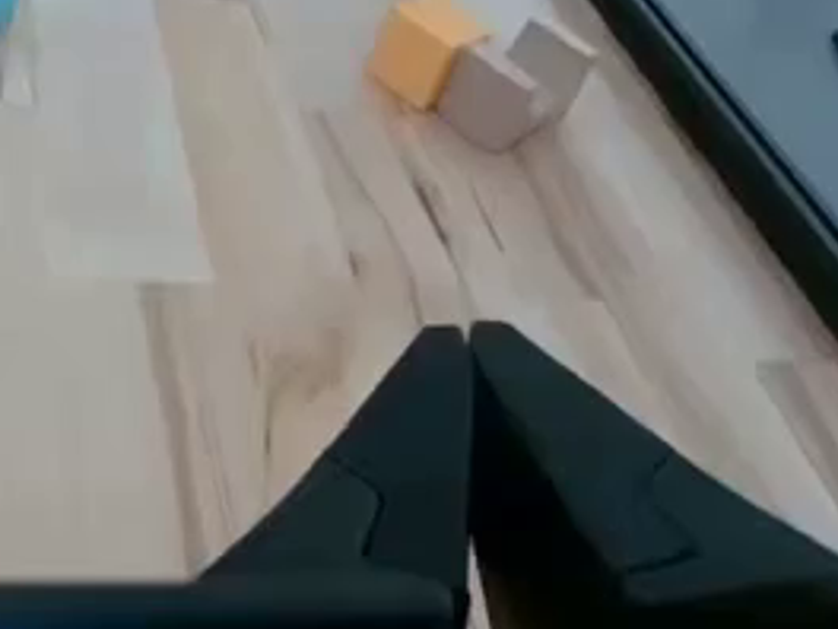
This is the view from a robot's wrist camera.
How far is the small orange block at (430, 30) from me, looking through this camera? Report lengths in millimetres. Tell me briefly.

The distance between the lens and the small orange block at (430, 30) is 373 millimetres.

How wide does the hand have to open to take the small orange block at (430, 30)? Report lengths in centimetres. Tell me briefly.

The small orange block at (430, 30) is roughly 3.3 centimetres across.

